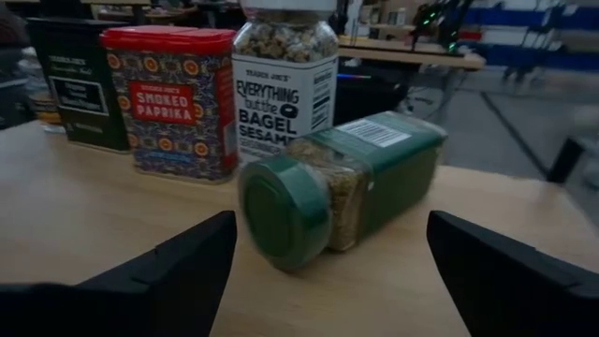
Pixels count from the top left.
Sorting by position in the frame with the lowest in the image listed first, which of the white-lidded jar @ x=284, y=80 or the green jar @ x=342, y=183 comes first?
the green jar

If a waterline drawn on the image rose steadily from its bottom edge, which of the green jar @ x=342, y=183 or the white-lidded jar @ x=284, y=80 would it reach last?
the white-lidded jar

